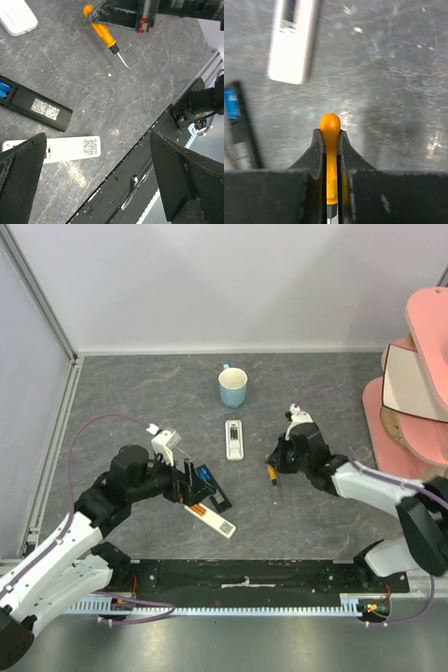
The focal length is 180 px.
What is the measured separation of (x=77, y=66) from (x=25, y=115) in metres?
0.129

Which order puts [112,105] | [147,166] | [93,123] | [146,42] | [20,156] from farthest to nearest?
[146,42] > [147,166] > [112,105] > [93,123] > [20,156]

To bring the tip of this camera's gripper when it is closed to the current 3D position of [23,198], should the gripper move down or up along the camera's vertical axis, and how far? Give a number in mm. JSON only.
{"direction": "down", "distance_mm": 30}

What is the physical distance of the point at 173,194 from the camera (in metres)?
0.103

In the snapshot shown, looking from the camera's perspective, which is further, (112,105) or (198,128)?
(198,128)

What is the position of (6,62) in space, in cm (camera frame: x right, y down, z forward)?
(-15.4, -7.3, 25.6)

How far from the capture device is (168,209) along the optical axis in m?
0.109

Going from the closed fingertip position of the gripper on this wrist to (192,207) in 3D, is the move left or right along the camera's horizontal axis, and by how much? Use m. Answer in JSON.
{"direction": "right", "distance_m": 0.048}

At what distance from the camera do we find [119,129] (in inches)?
14.55

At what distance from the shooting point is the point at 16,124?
25.4cm

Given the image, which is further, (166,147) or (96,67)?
(96,67)

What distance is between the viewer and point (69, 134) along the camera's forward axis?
30.2 cm

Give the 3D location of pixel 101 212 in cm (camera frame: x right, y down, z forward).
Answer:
(-2.0, 17.6, 31.8)

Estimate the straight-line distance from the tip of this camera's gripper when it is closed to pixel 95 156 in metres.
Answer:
0.165

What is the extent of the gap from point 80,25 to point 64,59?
8.2 cm

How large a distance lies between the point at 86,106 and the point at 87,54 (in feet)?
0.333

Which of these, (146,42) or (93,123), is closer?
(93,123)

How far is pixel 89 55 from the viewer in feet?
1.138

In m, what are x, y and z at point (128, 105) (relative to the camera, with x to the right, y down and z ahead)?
(0.034, -0.014, 0.392)

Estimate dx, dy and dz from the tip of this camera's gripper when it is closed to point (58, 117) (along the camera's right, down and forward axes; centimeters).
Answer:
(-7.1, -1.2, 12.9)

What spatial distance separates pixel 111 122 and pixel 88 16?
19.0 centimetres

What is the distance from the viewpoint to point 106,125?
13.84 inches

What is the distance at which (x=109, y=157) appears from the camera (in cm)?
34.7

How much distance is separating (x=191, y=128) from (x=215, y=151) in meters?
0.147

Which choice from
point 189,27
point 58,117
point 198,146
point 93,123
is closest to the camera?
point 58,117

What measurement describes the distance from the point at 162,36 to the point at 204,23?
0.260m

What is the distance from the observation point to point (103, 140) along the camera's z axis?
1.125 feet
